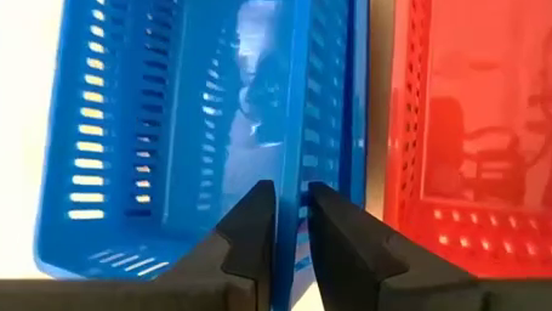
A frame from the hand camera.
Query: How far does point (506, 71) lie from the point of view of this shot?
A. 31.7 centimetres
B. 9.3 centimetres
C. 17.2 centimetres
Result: C. 17.2 centimetres
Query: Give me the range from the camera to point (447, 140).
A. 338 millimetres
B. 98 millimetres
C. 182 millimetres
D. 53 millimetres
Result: C. 182 millimetres
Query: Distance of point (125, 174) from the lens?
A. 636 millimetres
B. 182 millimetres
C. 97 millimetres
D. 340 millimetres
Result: B. 182 millimetres
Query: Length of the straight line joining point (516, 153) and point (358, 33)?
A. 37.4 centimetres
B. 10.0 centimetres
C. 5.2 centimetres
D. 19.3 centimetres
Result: B. 10.0 centimetres
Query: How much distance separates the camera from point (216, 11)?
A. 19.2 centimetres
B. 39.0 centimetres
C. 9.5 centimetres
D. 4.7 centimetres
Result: A. 19.2 centimetres
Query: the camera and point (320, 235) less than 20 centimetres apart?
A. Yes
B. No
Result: A. Yes
